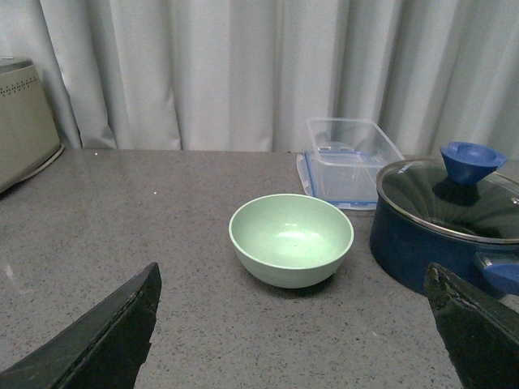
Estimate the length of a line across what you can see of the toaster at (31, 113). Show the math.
Real size ≈ 20.9 cm
Edges: (31, 60), (31, 175)
Apparent size = 175 − 60 = 115 px
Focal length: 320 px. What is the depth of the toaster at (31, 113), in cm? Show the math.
Depth = focal length × real size / apparent size = 320 × 20.9 / 115 = 58.2 cm
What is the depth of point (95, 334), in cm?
7.0
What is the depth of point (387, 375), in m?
0.273
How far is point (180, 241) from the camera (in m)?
0.430
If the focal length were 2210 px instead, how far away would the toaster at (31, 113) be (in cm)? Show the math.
Depth = focal length × real size / apparent size = 2210 × 20.9 / 115 = 401.6 cm
